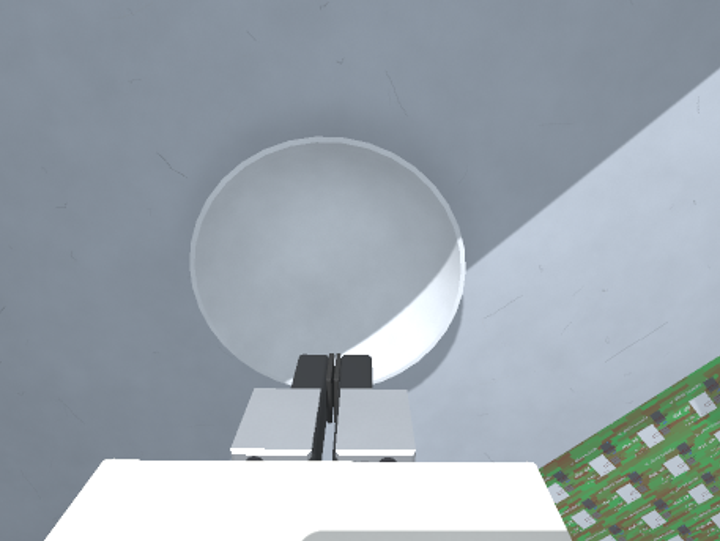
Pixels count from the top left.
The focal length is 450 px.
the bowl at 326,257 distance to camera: 31.6 cm
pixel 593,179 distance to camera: 30.2 cm
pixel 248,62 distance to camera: 27.2 cm
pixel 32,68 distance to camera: 27.1 cm
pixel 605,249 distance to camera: 32.2 cm
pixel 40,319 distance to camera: 33.4 cm
